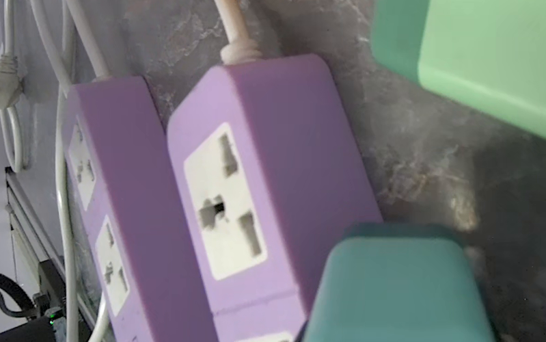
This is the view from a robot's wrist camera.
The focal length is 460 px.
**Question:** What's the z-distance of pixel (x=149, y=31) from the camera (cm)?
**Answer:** 24.3 cm

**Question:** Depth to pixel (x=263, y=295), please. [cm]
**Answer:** 12.5 cm

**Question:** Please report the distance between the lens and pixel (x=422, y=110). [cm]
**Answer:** 10.6 cm

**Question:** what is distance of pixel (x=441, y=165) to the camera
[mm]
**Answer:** 105 mm

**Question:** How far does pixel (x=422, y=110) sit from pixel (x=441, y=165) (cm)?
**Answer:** 1.3 cm

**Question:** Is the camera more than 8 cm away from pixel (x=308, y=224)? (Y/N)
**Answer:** Y

